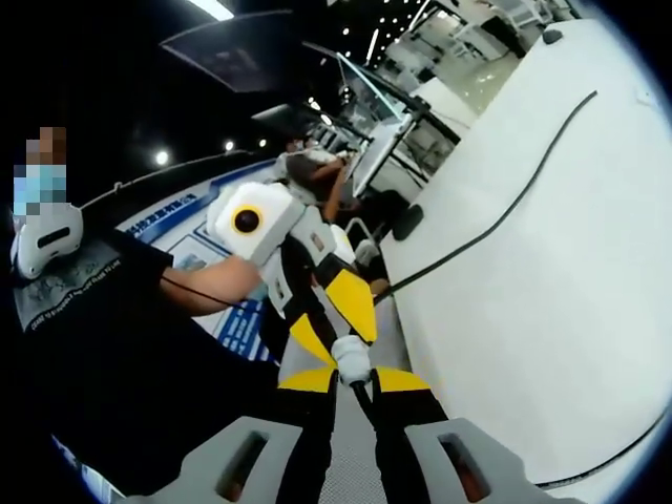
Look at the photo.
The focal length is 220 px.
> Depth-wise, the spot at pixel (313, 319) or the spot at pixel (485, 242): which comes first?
spot at pixel (313, 319)
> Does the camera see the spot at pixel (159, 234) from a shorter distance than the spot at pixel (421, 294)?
no
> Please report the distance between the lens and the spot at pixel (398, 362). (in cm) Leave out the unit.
32.4
